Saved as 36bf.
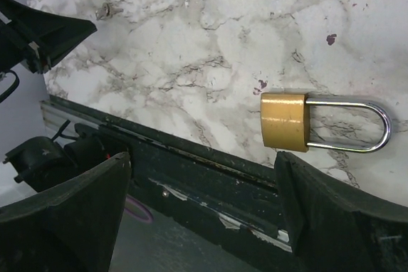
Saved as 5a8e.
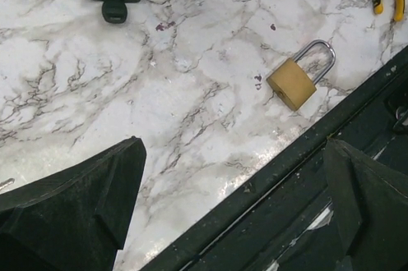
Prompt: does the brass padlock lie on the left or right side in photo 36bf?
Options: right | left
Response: right

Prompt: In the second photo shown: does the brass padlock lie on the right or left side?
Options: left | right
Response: right

